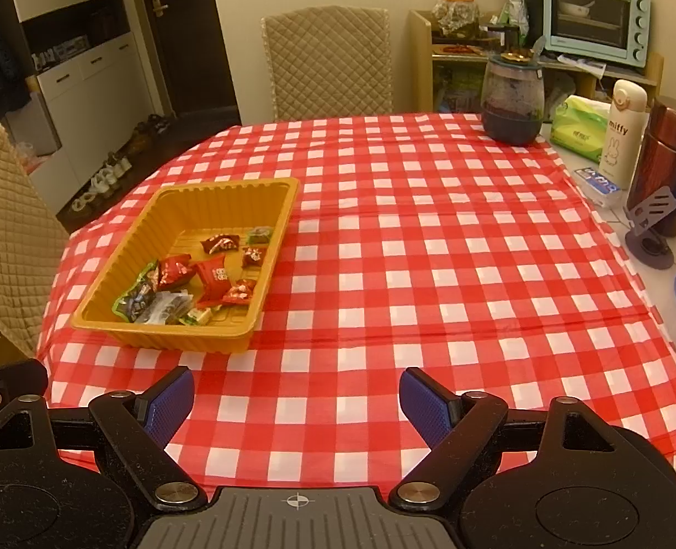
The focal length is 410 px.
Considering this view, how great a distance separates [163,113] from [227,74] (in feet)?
2.161

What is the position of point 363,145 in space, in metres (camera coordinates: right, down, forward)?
(0.051, -0.239, 0.741)

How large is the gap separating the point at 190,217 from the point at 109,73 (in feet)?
8.723

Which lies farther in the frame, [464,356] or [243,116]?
[243,116]

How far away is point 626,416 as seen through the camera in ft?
1.025

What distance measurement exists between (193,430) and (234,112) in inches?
126.10

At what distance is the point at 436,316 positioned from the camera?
43.2 centimetres

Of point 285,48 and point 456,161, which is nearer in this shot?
point 456,161

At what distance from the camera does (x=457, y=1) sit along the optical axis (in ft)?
3.816

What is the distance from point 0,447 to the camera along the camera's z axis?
59mm

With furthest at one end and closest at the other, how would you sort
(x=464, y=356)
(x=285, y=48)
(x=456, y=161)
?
1. (x=285, y=48)
2. (x=456, y=161)
3. (x=464, y=356)

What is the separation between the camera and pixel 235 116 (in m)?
3.025

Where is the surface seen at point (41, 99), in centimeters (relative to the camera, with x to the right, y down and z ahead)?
(-167.5, -102.1, 175.7)

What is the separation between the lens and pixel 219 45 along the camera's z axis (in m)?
2.810

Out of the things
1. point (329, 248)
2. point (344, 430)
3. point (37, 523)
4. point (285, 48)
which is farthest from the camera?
point (285, 48)

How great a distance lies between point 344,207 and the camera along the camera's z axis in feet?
1.954

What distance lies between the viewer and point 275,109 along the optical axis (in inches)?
54.24

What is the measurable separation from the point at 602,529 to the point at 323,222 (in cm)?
54.4

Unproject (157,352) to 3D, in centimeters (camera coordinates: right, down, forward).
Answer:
(-19.6, 8.7, 41.5)

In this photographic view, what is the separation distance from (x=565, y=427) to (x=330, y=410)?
0.302 metres

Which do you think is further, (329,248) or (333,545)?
(329,248)

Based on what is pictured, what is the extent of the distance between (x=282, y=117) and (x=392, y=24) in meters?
0.572

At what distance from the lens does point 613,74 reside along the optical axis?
1.069 metres
